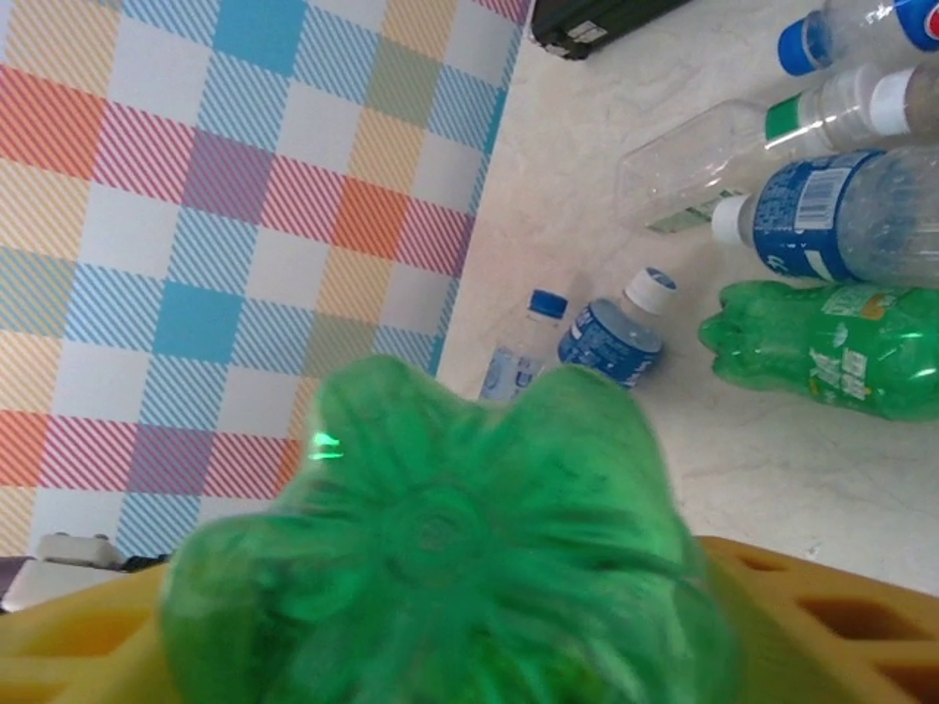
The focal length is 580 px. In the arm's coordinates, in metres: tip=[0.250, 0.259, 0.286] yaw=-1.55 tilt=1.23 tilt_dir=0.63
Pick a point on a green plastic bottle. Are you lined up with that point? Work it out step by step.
Green plastic bottle: pixel (856, 348)
Going straight down, the gripper lands: right of the picture
Offset right in the picture: about -0.024 m
Offset up in the picture: about 0.099 m
Picture right, in the arm's axes = (cos(yaw), sin(yaw)) = (cos(-1.55), sin(-1.55)) = (0.021, -1.000)
Picture up, in the arm's axes = (-sin(yaw), cos(yaw)) = (1.000, 0.021)
Move = offset right * picture right + offset up * picture up = -0.024 * (0.021, -1.000) + 0.099 * (1.000, 0.021) = (0.098, 0.026) m
Target = tip + move = (0.250, 0.259) + (0.098, 0.026) = (0.348, 0.285) m
Distance to move = sqrt(0.098^2 + 0.026^2) = 0.101 m
Lined up (within 0.02 m)? 0.101 >= 0.02, so no
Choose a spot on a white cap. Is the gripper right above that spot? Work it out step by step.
White cap: pixel (653, 289)
Going straight down, the gripper lands: right of the picture
Offset right in the picture: about -0.139 m
Offset up in the picture: about 0.192 m
Picture right, in the arm's axes = (cos(yaw), sin(yaw)) = (cos(-1.55), sin(-1.55)) = (0.021, -1.000)
Picture up, in the arm's axes = (-sin(yaw), cos(yaw)) = (1.000, 0.021)
Move = offset right * picture right + offset up * picture up = -0.139 * (0.021, -1.000) + 0.192 * (1.000, 0.021) = (0.189, 0.143) m
Target = tip + move = (0.250, 0.259) + (0.189, 0.143) = (0.439, 0.402) m
Distance to move = sqrt(0.189^2 + 0.143^2) = 0.237 m
Lined up (within 0.02 m)? 0.237 >= 0.02, so no
